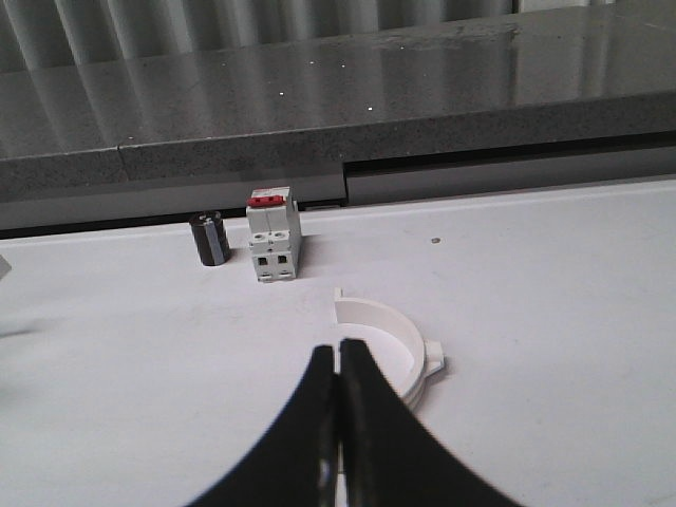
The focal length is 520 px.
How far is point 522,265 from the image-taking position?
0.44 m

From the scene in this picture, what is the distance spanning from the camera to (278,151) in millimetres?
539

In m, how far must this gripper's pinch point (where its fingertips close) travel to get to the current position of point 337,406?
0.02

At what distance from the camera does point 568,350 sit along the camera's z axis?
0.35m

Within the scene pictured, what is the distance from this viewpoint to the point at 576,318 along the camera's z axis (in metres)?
0.38

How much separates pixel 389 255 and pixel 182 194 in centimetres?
25.7

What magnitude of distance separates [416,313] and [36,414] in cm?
27.8

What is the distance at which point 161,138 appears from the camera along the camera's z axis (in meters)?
0.56

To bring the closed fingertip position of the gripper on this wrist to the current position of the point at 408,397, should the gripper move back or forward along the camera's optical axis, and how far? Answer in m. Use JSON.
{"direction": "forward", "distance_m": 0.197}

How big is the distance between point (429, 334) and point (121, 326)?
251 millimetres

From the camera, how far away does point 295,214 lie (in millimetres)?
493

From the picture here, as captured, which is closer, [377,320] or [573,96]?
[377,320]

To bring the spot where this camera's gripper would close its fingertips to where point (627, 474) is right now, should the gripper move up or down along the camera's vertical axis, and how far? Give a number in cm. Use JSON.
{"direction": "down", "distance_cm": 8.8}

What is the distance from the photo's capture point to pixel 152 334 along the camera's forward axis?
419mm

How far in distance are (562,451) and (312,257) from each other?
0.894ft

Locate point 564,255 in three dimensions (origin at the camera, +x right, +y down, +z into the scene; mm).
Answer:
(196, 12, 446)

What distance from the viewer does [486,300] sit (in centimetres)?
40.7

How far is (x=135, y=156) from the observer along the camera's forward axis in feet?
1.80

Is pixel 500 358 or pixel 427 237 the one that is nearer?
pixel 500 358

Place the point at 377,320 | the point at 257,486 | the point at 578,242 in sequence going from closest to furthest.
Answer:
the point at 257,486, the point at 377,320, the point at 578,242

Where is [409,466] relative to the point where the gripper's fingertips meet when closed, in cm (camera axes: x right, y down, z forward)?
(0.7, -0.3, -4.8)

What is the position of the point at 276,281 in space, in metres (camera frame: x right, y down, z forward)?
(-0.052, 0.036, 0.465)

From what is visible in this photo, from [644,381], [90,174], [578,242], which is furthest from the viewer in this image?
[90,174]

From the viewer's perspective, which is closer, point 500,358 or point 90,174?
point 500,358

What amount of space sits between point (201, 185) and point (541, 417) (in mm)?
419

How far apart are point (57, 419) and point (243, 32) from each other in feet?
2.85

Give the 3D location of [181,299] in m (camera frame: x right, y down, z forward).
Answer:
(-0.135, 0.051, 0.457)
